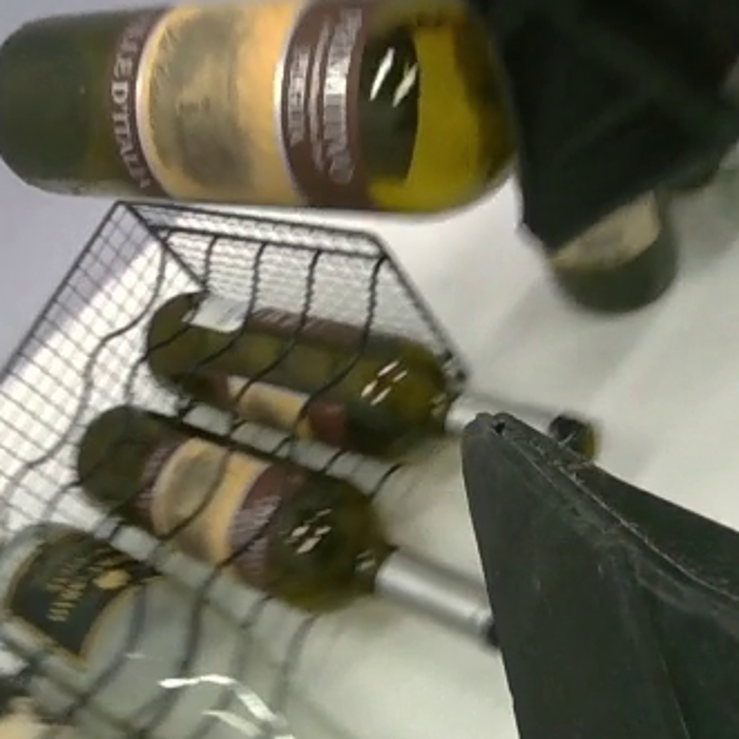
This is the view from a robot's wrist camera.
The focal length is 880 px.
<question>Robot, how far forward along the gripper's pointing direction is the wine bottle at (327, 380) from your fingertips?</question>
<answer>8.1 inches.</answer>
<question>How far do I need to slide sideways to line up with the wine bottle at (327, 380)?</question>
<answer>1.7 inches to the right.</answer>
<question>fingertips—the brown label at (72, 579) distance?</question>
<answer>14.3 inches.</answer>
